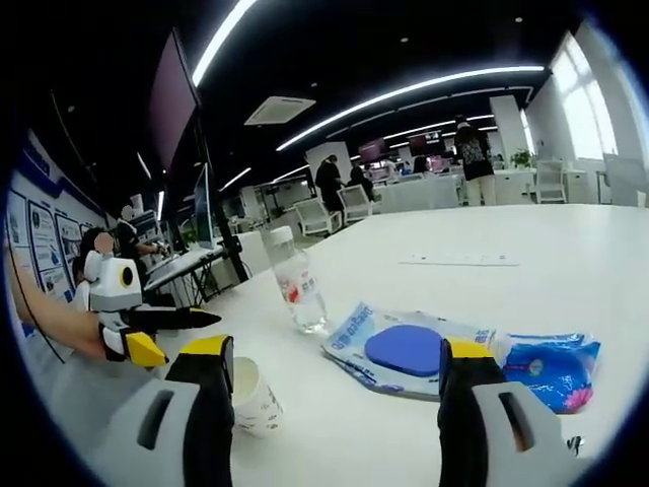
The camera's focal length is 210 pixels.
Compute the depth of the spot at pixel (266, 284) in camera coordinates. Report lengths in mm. 608
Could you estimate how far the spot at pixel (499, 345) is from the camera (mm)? 183
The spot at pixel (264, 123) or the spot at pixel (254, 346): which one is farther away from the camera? spot at pixel (264, 123)
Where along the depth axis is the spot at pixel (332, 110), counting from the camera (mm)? 3782
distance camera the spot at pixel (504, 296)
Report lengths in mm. 258
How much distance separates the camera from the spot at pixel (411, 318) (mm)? 284
